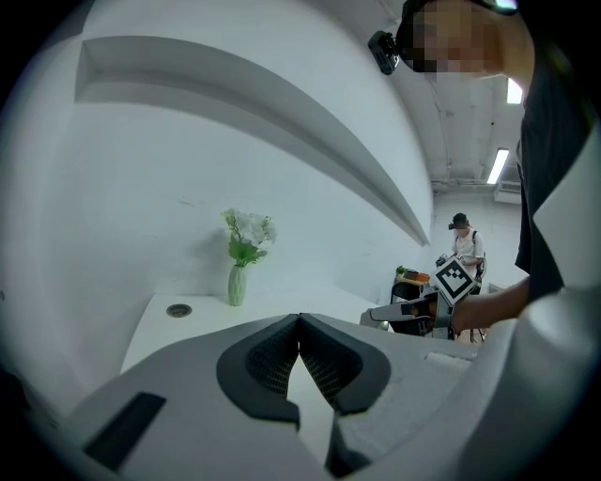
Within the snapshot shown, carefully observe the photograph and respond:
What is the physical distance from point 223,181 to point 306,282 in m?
0.54

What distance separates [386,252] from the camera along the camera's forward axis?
4.128ft

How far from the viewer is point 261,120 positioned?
1.421 ft

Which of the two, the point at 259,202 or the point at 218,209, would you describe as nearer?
the point at 218,209

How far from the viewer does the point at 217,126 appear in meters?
0.35

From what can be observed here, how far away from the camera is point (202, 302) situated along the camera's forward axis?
35.6cm

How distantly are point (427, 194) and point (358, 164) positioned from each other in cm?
271.8

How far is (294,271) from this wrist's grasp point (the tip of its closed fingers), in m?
0.51

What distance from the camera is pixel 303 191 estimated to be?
23.31 inches

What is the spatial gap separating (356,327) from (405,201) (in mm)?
1417

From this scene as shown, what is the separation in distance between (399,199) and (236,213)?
51.85 inches

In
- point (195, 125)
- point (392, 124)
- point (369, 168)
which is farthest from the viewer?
point (392, 124)

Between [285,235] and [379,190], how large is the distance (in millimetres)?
921

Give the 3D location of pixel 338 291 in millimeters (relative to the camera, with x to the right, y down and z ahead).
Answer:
(198, 262, 698)

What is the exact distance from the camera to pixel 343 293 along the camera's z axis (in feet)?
2.23

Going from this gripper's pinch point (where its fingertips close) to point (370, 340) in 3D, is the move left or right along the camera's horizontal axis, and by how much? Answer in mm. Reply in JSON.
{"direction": "right", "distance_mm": 30}

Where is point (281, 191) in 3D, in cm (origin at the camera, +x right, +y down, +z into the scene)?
(-7.3, -19.4, 52.8)

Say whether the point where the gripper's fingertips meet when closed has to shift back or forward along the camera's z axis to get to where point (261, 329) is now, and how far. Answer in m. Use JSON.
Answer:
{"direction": "back", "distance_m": 0.030}

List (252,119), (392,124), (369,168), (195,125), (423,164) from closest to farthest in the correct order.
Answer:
1. (195,125)
2. (252,119)
3. (369,168)
4. (392,124)
5. (423,164)

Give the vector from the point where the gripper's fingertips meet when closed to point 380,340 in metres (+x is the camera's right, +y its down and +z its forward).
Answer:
(0.036, 0.001, -0.047)

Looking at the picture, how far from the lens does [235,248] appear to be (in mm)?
367

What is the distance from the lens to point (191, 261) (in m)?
0.37

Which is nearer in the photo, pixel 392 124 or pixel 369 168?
pixel 369 168

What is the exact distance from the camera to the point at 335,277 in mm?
798

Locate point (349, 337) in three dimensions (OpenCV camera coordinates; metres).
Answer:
(0.028, 0.054, 0.068)

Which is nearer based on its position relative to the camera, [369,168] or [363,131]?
[363,131]

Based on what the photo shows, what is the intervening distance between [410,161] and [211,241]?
1898mm
